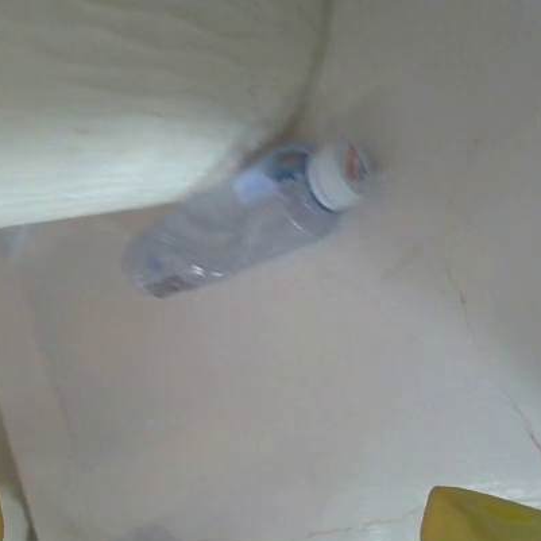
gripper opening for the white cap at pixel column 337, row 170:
33 millimeters
